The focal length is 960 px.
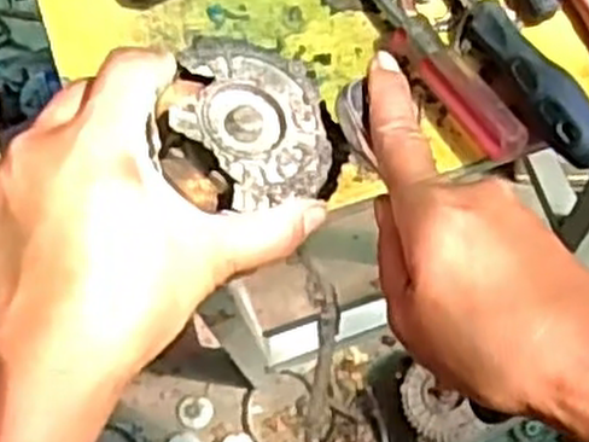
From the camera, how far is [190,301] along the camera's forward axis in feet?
1.156

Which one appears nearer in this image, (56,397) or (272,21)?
(56,397)

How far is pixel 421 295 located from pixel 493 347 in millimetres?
32

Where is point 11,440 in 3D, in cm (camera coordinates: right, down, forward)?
(-8.8, 6.8, 30.8)

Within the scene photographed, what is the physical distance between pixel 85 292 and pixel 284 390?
552mm

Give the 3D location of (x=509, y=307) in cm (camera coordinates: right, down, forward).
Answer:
(7.4, 3.0, 32.5)

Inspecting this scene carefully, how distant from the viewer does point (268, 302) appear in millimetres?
908

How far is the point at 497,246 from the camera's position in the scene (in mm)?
336

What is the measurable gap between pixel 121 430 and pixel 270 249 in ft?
1.697

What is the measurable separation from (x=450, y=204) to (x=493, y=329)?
0.164ft

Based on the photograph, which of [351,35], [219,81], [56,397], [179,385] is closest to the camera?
[56,397]

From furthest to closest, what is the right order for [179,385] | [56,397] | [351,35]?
[179,385] → [351,35] → [56,397]

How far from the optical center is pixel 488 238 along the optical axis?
0.337m

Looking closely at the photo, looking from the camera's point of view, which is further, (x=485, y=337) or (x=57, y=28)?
(x=57, y=28)

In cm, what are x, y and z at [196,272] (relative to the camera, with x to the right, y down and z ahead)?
(-3.6, 1.9, 35.6)

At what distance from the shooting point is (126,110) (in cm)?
36.1

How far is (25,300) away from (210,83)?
125 millimetres

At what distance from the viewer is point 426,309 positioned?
0.341 meters

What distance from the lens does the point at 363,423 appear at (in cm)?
84.8

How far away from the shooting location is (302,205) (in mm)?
396

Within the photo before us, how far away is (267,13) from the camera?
1.643 ft

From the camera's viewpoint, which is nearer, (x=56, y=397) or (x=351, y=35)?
(x=56, y=397)
